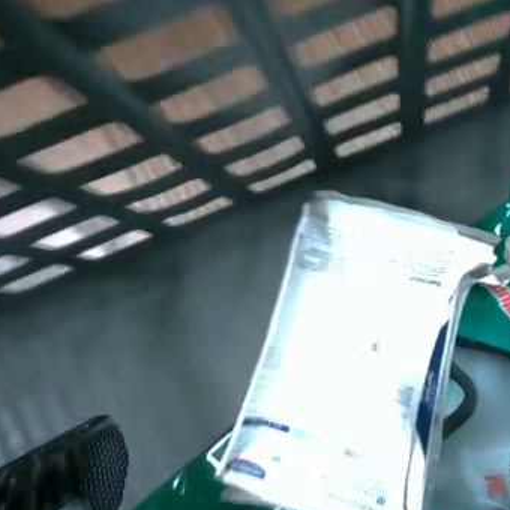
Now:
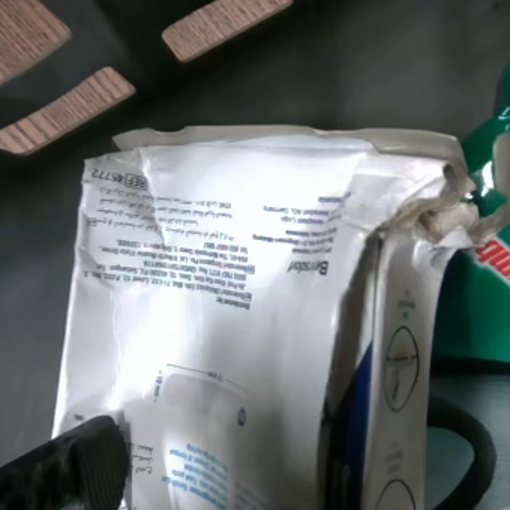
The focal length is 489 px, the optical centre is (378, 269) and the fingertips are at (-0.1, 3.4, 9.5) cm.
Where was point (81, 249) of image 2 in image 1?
[296, 250]
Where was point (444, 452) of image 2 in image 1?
[451, 391]
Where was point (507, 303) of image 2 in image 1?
[494, 310]
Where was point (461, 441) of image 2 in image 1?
[458, 387]
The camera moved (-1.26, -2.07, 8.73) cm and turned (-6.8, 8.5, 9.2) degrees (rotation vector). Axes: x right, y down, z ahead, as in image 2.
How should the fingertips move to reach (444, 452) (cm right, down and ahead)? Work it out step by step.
Same point in image 1: (451, 391)
Lens distortion: small
Corrected for the turn = (451, 391) rotated by (6.8, -8.5, -9.2) degrees = (391, 323)
Shift in y = 323 - 452 = -129 px
Pixels from centre = 323 - 269 = 54 px
Depth = (focal length * move down - pixels from centre * move ahead) / shift = (489 * (-2.07) - 54 * 8.73) / (-129) = (-1012.23 - 471.42) / (-129) = -1483.65 / (-129) = 11.5 cm
Right of the camera = (x - centre x) * depth / focal length = (444 - 378) * 11.5 / 489 = 1.6 cm
Down from the camera = (y - centre y) * depth / focal length = (452 - 269) * 11.5 / 489 = 4.3 cm
Offset = (right, down, depth) - fingertips = (1.6, 4.3, 11.5) - (-0.1, 3.4, 9.5) = (1.7, 0.9, 2.0) cm
Between the fingers? maybe
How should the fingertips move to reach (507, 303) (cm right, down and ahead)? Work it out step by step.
Same point in image 1: (494, 310)
Lens distortion: small
Corrected for the turn = (494, 310) rotated by (6.8, -8.5, -9.2) degrees = (420, 239)
Shift in x = 420 - 507 = -87 px
Pixels from centre = 420 - 378 = 42 px
Depth = (focal length * move right - pixels from centre * move ahead) / shift = (489 * (-1.26) - 42 * 8.73) / (-87) = (-616.14 - 366.66) / (-87) = -982.8 / (-87) = 11.3 cm
Right of the camera = (x - centre x) * depth / focal length = (507 - 378) * 11.3 / 489 = 3.0 cm
Down from the camera = (y - centre y) * depth / focal length = (303 - 269) * 11.3 / 489 = 0.8 cm
Offset = (right, down, depth) - fingertips = (3.0, 0.8, 11.3) - (-0.1, 3.4, 9.5) = (3.1, -2.6, 1.8) cm
Between the fingers? no
